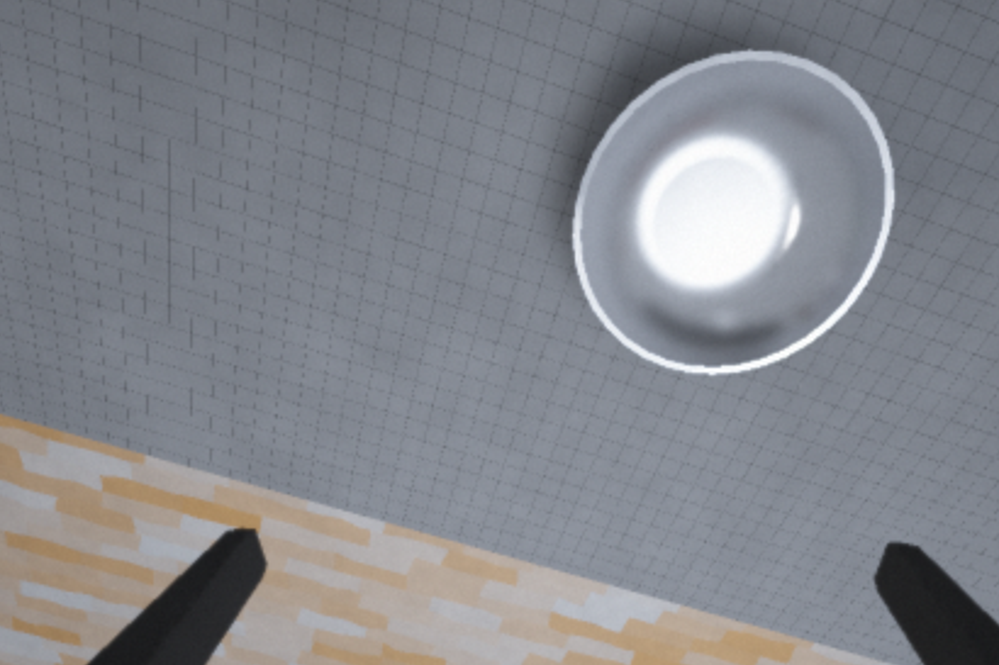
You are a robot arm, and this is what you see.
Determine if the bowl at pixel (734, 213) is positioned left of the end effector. no
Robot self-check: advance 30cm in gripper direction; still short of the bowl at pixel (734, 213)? no
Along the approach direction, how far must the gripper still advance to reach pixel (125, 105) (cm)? approximately 22cm
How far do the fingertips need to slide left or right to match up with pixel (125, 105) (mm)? 209mm left
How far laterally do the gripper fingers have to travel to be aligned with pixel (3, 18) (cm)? 25cm left
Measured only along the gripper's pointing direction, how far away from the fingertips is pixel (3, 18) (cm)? approximately 22cm
